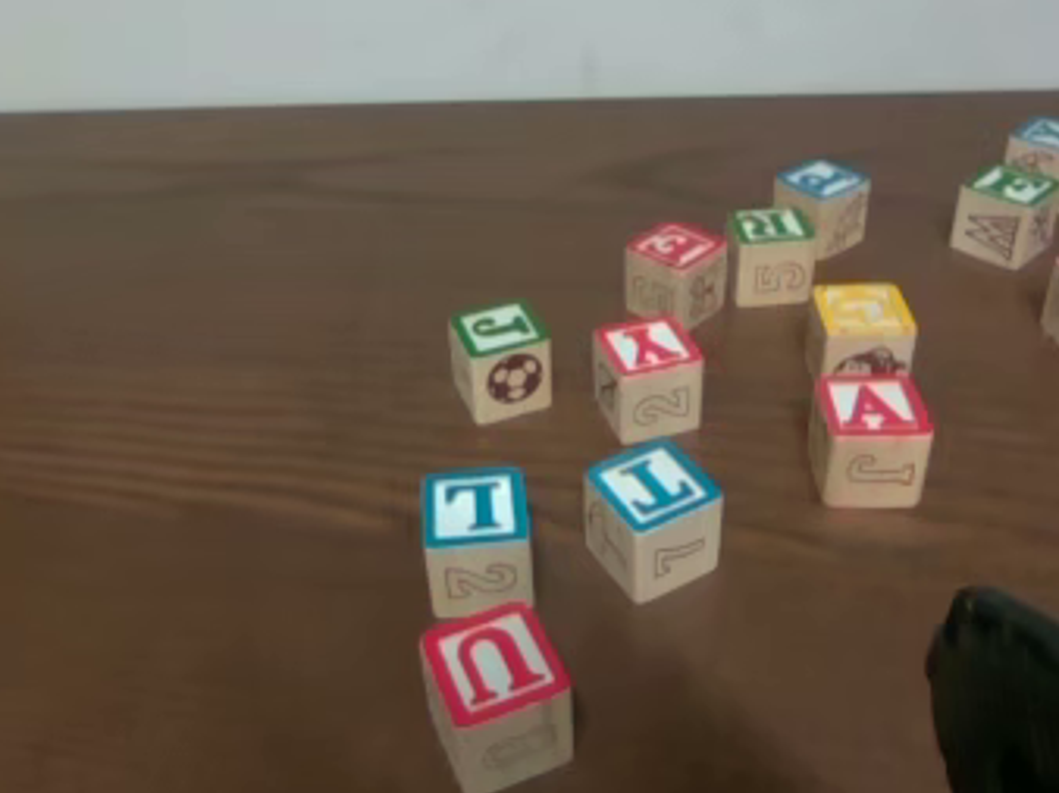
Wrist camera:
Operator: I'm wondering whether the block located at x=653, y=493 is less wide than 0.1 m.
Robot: Yes
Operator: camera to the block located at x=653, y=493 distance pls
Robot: Approx. 0.293 m
